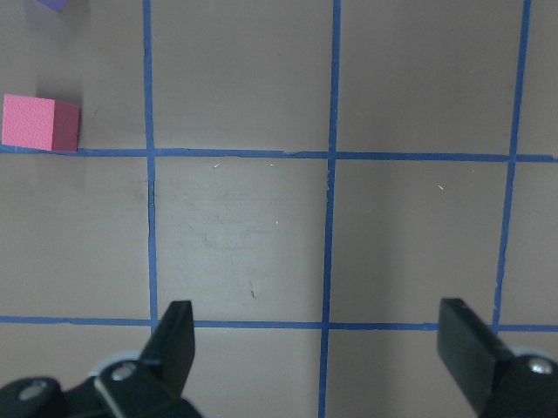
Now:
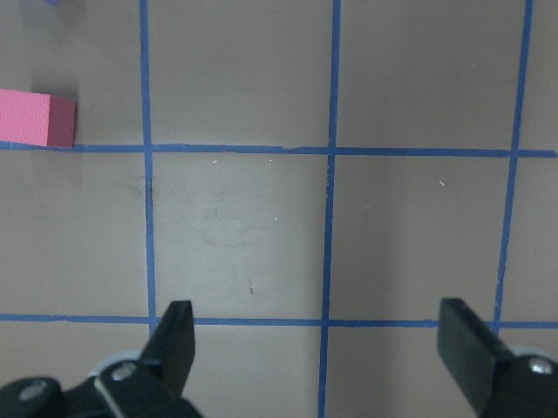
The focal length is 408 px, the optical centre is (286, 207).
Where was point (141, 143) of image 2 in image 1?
[144, 147]
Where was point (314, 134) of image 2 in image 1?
[314, 139]
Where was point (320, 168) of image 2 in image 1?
[320, 172]
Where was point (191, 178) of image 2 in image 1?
[193, 182]
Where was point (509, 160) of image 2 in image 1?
[507, 165]
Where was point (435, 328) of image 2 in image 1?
[435, 331]
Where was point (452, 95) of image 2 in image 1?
[450, 100]
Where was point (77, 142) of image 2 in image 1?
[81, 146]
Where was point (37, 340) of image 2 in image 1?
[40, 343]
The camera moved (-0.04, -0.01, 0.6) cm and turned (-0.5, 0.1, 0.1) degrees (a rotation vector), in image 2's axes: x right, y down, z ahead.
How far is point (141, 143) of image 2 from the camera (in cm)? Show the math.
Match in image 1: (144, 147)
Lens distortion: small
Without the rotation = (144, 147) rotated by (0.5, -0.1, -0.1) degrees = (143, 144)
Parallax in x = 143 - 141 = 2 px, too small to triangulate
Depth ≈ 52.9 cm
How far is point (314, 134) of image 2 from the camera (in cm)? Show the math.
Match in image 1: (314, 139)
Lens distortion: small
Without the rotation = (314, 139) rotated by (0.5, -0.1, -0.1) degrees = (313, 135)
Parallax in x = 313 - 314 = -1 px, too small to triangulate
Depth ≈ 52.9 cm
